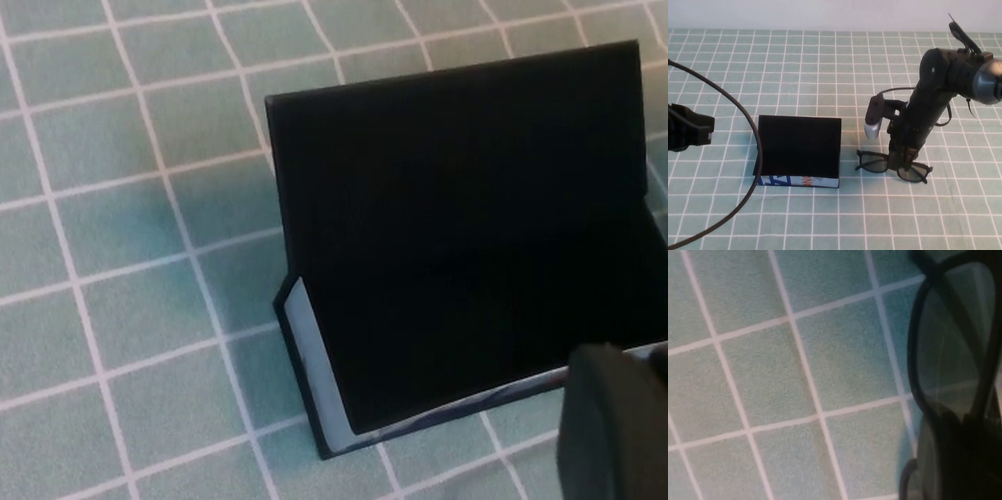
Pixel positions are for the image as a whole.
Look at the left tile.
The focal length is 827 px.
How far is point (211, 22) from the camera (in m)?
0.41
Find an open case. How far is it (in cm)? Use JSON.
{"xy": [474, 223], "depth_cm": 32.8}
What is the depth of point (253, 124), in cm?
38.8
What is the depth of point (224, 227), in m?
0.36
